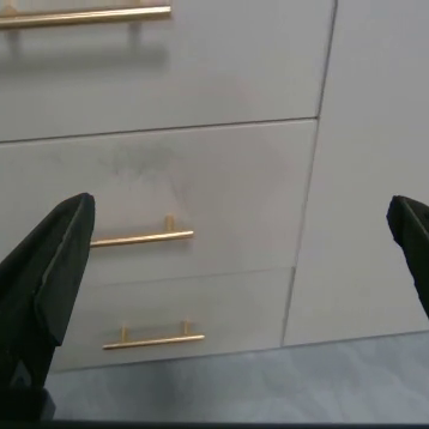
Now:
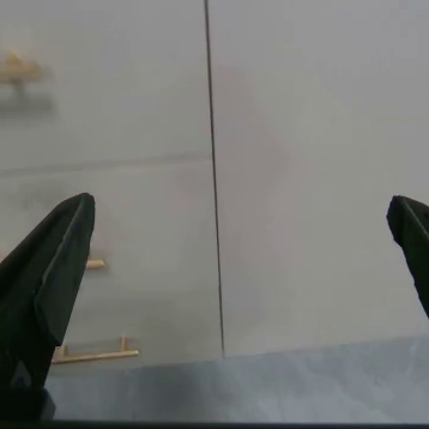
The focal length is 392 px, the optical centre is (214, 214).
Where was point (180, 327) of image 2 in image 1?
[243, 312]
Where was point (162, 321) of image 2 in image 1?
[227, 305]
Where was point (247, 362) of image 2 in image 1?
[298, 352]
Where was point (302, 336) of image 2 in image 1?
[362, 324]
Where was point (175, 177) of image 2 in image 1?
[277, 144]
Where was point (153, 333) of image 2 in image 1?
[215, 319]
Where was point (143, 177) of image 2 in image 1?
[244, 143]
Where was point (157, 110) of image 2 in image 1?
[276, 66]
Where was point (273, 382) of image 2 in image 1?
[327, 373]
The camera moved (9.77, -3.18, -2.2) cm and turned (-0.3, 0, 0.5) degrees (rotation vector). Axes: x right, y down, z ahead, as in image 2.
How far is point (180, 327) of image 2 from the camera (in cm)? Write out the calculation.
In image 1: (243, 312)
Lens distortion: small
With the camera's turn undone = (243, 312) rotated by (0.3, 0, -0.5) degrees = (244, 310)
Disparity in x = 244 - 180 = 64 px
Pixels from centre = 244 - 214 = 30 px
Depth = (focal length * move right - pixels from centre * move ahead) / disparity = (392 * 9.77 - 30 * (-2.2)) / 64 = (3829.84 - (-66)) / 64 = 3895.84 / 64 = 60.9 cm
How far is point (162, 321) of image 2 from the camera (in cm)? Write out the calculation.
In image 1: (227, 305)
Lens distortion: small
With the camera's turn undone = (227, 305) rotated by (0.3, 0, -0.5) degrees = (228, 303)
Disparity in x = 228 - 162 = 66 px
Pixels from centre = 228 - 214 = 14 px
Depth = (focal length * move right - pixels from centre * move ahead) / disparity = (392 * 9.77 - 14 * (-2.2)) / 66 = (3829.84 - (-30.8)) / 66 = 3860.64 / 66 = 58.5 cm
